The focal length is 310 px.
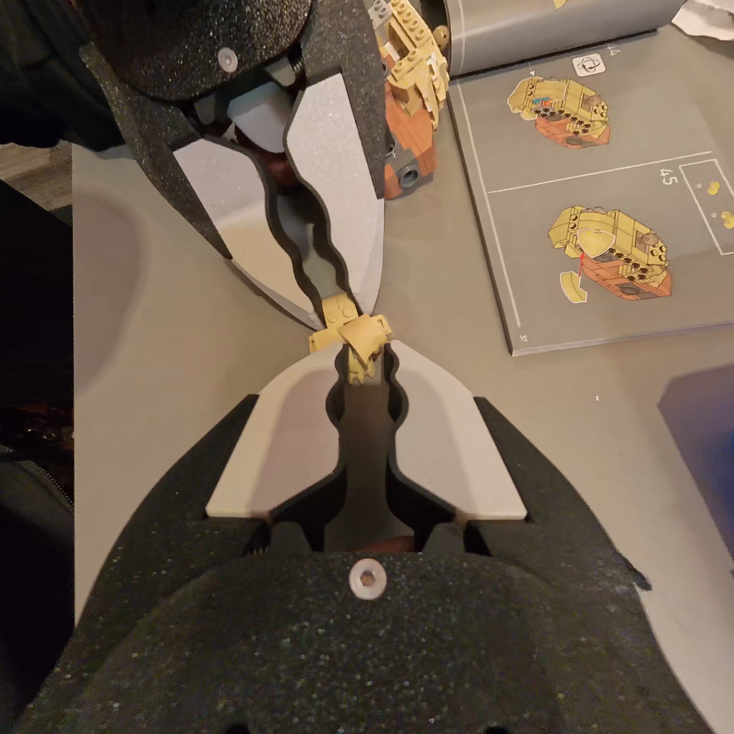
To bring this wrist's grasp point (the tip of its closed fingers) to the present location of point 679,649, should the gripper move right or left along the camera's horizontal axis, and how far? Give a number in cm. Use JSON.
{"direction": "right", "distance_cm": 11.7}

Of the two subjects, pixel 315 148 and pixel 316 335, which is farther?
pixel 316 335

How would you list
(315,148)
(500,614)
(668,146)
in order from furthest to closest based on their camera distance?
(668,146) > (315,148) > (500,614)

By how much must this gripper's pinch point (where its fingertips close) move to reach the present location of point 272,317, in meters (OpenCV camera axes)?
(-0.054, -0.019, 0.031)

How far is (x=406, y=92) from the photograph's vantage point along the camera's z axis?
160mm

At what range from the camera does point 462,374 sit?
153mm

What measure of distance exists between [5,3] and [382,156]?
223 mm

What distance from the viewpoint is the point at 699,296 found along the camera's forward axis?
0.474 ft

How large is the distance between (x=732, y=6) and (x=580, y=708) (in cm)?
33.9

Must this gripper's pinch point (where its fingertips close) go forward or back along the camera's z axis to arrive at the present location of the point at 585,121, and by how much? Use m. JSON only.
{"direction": "forward", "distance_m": 0.033}

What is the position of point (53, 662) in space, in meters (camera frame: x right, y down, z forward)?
(-0.162, 0.153, 0.159)

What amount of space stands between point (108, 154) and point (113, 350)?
0.160 m

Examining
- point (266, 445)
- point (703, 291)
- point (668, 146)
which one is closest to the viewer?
point (266, 445)

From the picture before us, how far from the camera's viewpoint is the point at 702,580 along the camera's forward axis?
11.9 centimetres

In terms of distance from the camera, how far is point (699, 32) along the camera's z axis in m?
0.183

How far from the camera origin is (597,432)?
0.452ft

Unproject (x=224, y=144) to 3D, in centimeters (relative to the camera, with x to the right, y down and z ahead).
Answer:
(-5.2, -8.2, 11.3)

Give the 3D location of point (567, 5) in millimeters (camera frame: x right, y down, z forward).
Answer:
(109, -197, 168)

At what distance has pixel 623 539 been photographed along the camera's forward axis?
12.6 centimetres

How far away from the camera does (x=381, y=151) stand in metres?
0.116

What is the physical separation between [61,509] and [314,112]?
0.788 ft

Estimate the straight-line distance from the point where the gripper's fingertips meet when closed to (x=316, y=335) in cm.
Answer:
2.6

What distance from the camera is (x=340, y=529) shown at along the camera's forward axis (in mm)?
142

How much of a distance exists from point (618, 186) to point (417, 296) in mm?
122

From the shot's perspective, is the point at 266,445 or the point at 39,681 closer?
the point at 266,445

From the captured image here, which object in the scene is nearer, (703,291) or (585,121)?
(703,291)

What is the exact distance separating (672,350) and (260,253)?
192 millimetres
